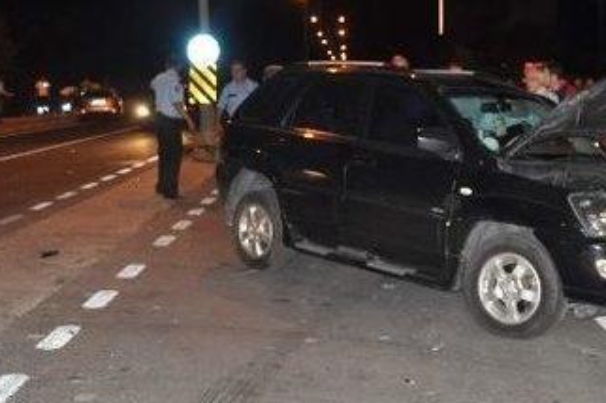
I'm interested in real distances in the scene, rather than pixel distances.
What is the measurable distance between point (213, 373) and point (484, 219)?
6.63ft

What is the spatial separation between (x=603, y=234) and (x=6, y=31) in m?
36.4

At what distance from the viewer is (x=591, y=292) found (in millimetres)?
6442

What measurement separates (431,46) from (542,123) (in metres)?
65.2

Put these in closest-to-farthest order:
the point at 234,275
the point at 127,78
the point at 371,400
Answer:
the point at 371,400 < the point at 234,275 < the point at 127,78

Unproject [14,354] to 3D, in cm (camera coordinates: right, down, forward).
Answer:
(-173, 92, 671)

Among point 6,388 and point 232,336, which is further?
point 232,336

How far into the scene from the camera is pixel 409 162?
7.58 metres

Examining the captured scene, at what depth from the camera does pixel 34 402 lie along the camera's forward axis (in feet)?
18.9

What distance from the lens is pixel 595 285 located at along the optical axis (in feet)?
21.0

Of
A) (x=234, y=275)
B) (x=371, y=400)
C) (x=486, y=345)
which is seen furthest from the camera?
(x=234, y=275)

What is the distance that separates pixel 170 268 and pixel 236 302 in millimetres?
1527

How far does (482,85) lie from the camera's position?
8094mm

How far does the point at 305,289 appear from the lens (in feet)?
28.0

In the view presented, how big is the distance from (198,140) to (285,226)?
1148 cm

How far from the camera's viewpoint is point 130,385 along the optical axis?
237 inches

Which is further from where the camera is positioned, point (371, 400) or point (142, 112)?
point (142, 112)

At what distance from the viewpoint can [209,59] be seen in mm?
21387

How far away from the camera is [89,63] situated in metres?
65.0

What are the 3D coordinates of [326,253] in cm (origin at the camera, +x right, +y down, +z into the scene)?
(19, 40, 844)

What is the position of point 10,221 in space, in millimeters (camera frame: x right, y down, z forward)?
(-3337, 219, 12673)

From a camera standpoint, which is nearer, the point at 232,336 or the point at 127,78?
the point at 232,336

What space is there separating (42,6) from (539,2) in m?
29.6
